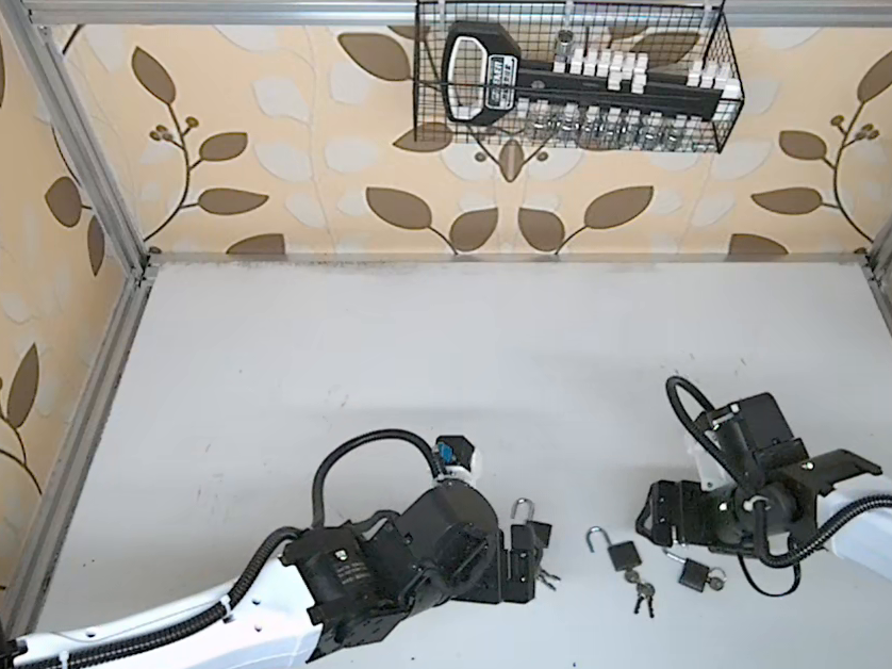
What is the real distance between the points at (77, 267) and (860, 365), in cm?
112.2
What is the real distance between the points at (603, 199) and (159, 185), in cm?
66.5
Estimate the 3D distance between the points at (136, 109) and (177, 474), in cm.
49.5
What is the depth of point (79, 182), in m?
1.125
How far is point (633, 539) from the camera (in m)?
0.927
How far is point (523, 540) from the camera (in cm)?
70.8
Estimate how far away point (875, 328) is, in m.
1.148
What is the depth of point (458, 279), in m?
1.228
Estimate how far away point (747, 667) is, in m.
0.856
